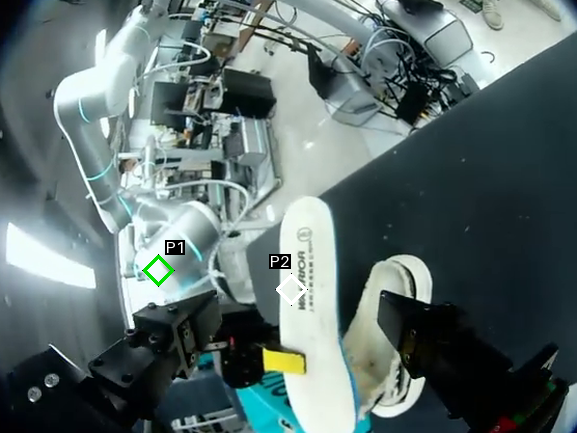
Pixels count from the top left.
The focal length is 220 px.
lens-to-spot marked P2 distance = 19 centimeters
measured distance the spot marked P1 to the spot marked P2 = 25 centimeters
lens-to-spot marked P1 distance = 31 centimeters
